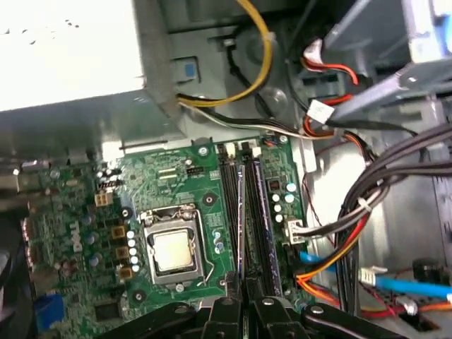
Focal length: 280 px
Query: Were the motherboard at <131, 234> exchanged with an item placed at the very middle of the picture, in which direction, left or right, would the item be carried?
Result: left
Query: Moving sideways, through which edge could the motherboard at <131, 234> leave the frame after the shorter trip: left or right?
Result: left
